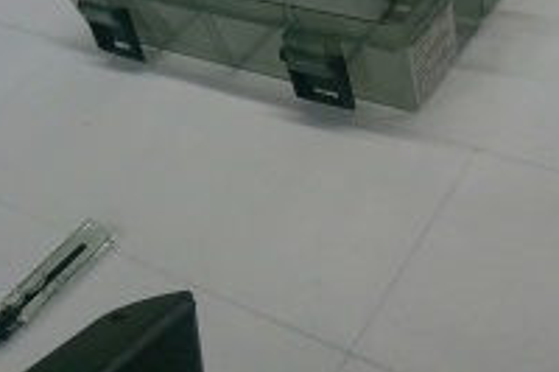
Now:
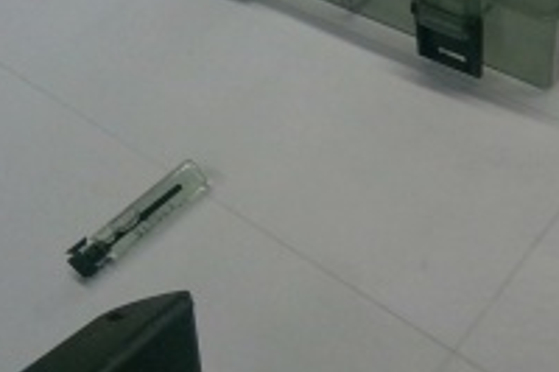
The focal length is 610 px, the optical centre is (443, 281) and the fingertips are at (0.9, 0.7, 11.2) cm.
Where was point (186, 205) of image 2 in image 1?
[92, 262]
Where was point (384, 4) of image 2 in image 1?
[264, 57]
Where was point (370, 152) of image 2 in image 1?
[260, 189]
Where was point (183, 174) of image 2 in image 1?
[85, 233]
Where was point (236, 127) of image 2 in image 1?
[134, 185]
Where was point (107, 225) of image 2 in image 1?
[15, 289]
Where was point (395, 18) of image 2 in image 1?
[274, 68]
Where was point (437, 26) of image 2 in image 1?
[307, 69]
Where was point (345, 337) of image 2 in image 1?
[248, 356]
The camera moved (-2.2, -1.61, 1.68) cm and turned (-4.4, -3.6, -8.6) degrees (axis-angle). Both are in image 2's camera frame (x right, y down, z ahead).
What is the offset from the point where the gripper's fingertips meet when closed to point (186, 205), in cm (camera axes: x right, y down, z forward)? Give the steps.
Match in image 1: (92, 262)
Lens distortion: small
With the camera's turn undone = (92, 262) rotated by (4.4, 3.6, 8.6) degrees = (148, 168)
Disparity in x = 148 - 186 = -38 px
Pixels from centre = 148 - 443 = -295 px
Depth = (focal length * move right - pixels from centre * move ahead) / disparity = (610 * (-2.2) - (-295) * 1.68) / (-38) = (-1342 - (-495.6)) / (-38) = -846.4 / (-38) = 22.3 cm
Right of the camera = (x - centre x) * depth / focal length = (186 - 443) * 22.3 / 610 = -9.4 cm
Down from the camera = (y - centre y) * depth / focal length = (205 - 281) * 22.3 / 610 = -2.8 cm
Offset = (right, down, depth) - fingertips = (-9.4, -2.8, 22.3) - (0.9, 0.7, 11.2) = (-10.3, -3.5, 11.1) cm
Would the fingertips close on that exact spot? no
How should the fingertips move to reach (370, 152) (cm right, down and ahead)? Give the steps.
Match in image 1: (260, 189)
Lens distortion: small
With the camera's turn undone = (260, 189) rotated by (4.4, 3.6, 8.6) degrees = (318, 119)
Disparity in x = 318 - 370 = -52 px
Pixels from centre = 318 - 443 = -125 px
Depth = (focal length * move right - pixels from centre * move ahead) / disparity = (610 * (-2.2) - (-125) * 1.68) / (-52) = (-1342 - (-210)) / (-52) = -1132 / (-52) = 21.8 cm
Right of the camera = (x - centre x) * depth / focal length = (370 - 443) * 21.8 / 610 = -2.6 cm
Down from the camera = (y - centre y) * depth / focal length = (152 - 281) * 21.8 / 610 = -4.6 cm
Offset = (right, down, depth) - fingertips = (-2.6, -4.6, 21.8) - (0.9, 0.7, 11.2) = (-3.5, -5.3, 10.6) cm
Would the fingertips close on that exact spot? no
